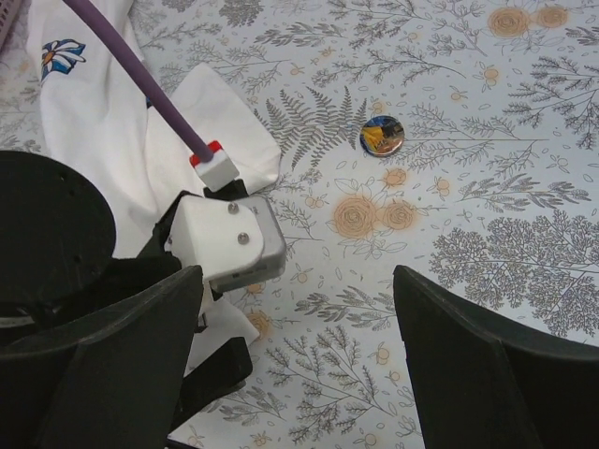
Looking through the camera, the spot at (x=573, y=318) is about 30 cm away.
Going straight from the spot at (x=573, y=318) to the spot at (x=137, y=108) covers 47 cm.
Between the spot at (x=481, y=99) and the spot at (x=427, y=261), the distance is 17 cm.
The spot at (x=255, y=26) is at a depth of 45 cm.
